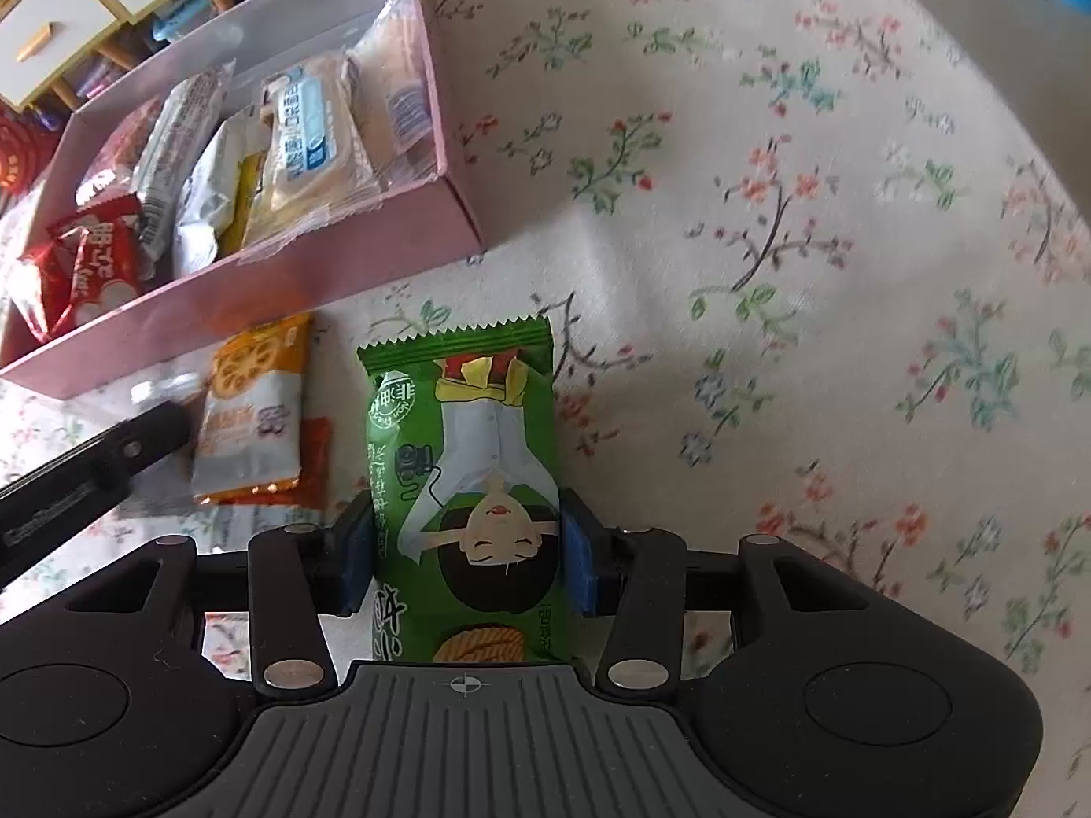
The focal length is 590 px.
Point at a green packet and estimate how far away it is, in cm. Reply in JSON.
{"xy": [459, 420], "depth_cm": 11.7}
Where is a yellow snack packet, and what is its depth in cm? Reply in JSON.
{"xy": [250, 434], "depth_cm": 18.5}
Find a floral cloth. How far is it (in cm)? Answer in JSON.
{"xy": [809, 270], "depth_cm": 15.8}
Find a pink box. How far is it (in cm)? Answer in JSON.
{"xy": [425, 224], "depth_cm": 18.2}
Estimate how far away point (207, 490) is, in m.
0.182
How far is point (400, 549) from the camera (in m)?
0.113
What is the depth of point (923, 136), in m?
0.155
